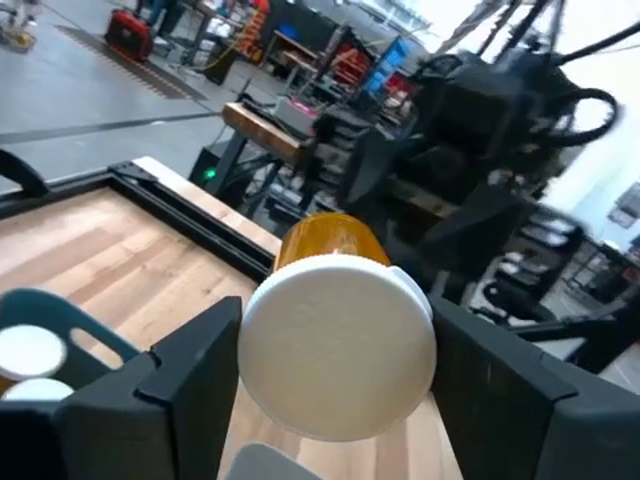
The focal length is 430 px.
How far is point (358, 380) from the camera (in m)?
0.094
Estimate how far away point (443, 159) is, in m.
0.290
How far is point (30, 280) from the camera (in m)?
0.434
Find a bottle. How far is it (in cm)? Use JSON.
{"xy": [338, 342], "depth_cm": 9.3}
